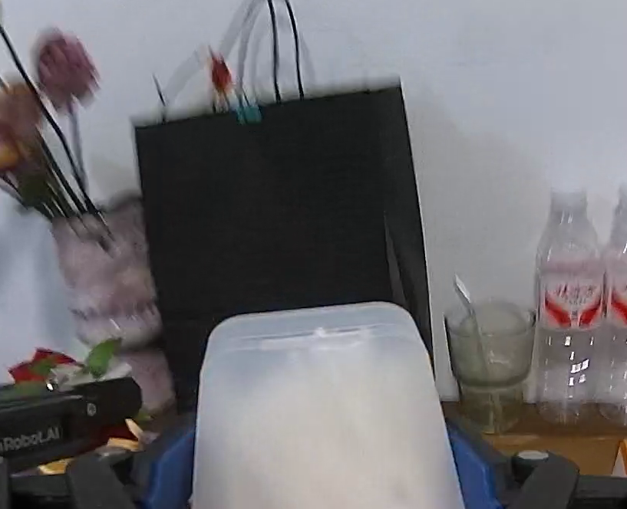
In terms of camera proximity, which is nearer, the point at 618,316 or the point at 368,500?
the point at 368,500

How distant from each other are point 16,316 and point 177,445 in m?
0.874

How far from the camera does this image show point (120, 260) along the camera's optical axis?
1.886ft

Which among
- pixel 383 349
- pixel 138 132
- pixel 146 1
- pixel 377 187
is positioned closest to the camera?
pixel 383 349

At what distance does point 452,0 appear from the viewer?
47.3cm

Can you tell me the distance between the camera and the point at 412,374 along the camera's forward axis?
11.9 centimetres

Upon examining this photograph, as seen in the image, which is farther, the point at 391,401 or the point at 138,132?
the point at 138,132

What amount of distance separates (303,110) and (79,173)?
0.241 meters

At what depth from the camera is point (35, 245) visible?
0.783m

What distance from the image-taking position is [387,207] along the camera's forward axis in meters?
0.439

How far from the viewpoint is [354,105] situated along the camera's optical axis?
0.423 meters

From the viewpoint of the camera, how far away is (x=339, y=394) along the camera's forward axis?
0.383 ft

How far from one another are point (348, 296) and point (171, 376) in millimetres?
230

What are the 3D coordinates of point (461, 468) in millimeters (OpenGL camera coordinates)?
(30, -43, -107)

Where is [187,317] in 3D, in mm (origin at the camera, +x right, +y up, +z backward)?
(-124, -62, -552)

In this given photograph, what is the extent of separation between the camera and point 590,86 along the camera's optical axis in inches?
17.63

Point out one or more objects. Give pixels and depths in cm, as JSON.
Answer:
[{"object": "translucent plastic box", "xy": [322, 445], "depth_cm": 10.8}]

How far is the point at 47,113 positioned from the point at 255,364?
46.0 centimetres
